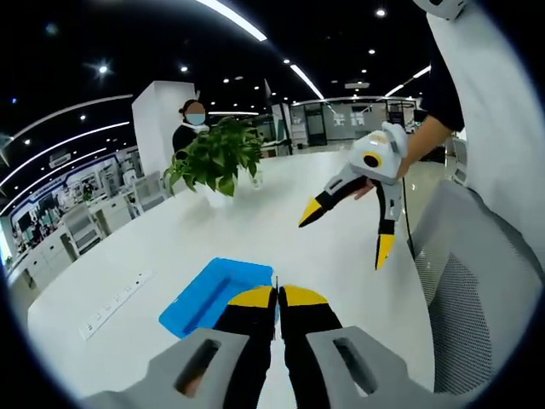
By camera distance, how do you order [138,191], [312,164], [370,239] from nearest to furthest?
[370,239] → [312,164] → [138,191]

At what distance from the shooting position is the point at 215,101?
14.457 ft

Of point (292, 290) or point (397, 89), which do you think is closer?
point (292, 290)

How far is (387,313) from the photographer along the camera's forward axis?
7.49 inches

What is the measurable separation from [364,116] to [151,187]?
610.5 cm

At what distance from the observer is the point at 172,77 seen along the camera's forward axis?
97.94 inches

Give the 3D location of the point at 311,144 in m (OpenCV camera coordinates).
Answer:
(1.180, -2.034, 5.747)

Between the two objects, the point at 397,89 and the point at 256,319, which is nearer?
the point at 256,319

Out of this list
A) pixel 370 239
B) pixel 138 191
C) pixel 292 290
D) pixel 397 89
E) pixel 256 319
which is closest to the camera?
pixel 256 319

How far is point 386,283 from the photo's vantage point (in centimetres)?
24.3

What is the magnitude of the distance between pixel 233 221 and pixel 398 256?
0.47 meters

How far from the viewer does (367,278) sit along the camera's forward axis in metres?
0.27

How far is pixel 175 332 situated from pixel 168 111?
355.9 cm

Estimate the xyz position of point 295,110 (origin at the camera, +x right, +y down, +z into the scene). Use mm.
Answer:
(634, -3169, 5430)

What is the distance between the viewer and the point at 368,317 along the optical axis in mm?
196

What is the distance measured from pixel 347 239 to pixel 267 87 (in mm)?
1836

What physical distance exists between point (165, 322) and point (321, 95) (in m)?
6.37

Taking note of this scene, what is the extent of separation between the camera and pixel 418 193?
2372mm

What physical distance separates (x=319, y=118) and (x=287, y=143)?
4166 millimetres

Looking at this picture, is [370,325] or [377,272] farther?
[377,272]

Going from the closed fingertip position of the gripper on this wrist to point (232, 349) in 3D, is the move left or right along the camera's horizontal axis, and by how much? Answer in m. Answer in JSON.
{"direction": "left", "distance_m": 0.018}

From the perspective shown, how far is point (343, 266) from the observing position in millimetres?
309

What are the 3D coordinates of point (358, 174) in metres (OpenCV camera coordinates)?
(0.132, -0.049, 0.262)

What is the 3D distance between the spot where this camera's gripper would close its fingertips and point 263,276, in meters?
0.17

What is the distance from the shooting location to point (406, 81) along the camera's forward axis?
11.527 feet

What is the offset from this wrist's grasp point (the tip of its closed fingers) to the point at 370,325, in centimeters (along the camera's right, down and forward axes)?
(12.8, 10.9, 6.6)

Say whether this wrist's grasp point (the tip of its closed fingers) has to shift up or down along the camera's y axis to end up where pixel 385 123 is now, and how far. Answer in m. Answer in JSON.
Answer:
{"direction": "up", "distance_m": 0.179}
